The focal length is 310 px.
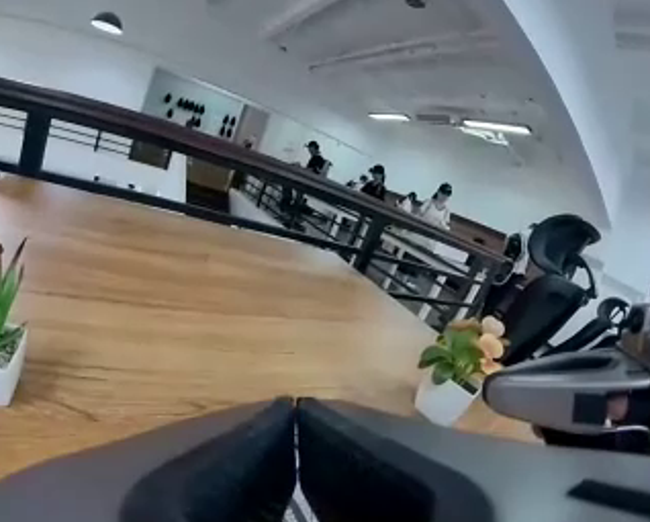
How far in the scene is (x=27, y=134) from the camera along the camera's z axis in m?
0.557

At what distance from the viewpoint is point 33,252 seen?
0.318m

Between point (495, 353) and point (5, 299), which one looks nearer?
point (5, 299)

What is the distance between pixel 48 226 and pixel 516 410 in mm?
635

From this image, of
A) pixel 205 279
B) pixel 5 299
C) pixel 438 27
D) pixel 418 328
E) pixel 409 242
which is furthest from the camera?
pixel 438 27

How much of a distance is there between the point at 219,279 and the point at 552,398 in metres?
0.481

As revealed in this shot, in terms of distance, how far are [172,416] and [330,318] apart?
35.9 centimetres

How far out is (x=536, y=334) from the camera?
0.734m

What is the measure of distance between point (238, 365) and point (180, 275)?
0.212m

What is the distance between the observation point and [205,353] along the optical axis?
324 millimetres

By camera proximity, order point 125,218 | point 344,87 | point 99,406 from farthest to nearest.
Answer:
point 344,87 > point 125,218 > point 99,406

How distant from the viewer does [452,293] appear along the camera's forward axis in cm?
242.2

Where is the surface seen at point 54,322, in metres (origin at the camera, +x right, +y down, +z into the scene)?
(-0.275, 0.066, 0.244)

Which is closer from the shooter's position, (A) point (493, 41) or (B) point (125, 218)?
(B) point (125, 218)

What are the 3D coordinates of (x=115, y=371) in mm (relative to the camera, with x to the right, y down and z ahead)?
(-190, 105, 238)

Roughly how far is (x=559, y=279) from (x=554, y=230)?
0.153 m

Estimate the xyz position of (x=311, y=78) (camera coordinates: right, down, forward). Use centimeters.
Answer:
(-20.2, -358.1, 551.1)

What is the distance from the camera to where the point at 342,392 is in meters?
0.367

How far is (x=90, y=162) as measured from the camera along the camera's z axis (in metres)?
4.082

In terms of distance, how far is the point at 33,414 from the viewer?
15.7 cm

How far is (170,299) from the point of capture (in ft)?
1.275

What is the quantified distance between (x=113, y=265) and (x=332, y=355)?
1.154ft

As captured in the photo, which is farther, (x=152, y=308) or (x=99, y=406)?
(x=152, y=308)
